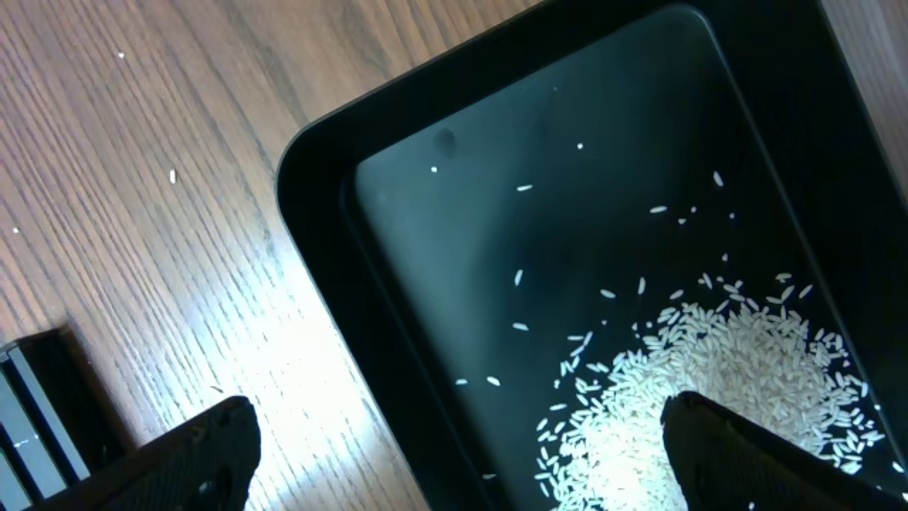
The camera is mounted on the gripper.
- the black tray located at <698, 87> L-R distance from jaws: Right 96 mm.
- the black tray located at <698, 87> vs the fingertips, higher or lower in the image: Higher.
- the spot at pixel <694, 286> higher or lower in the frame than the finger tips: Higher.
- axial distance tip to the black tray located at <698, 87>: 122 mm.
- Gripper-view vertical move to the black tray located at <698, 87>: Up.
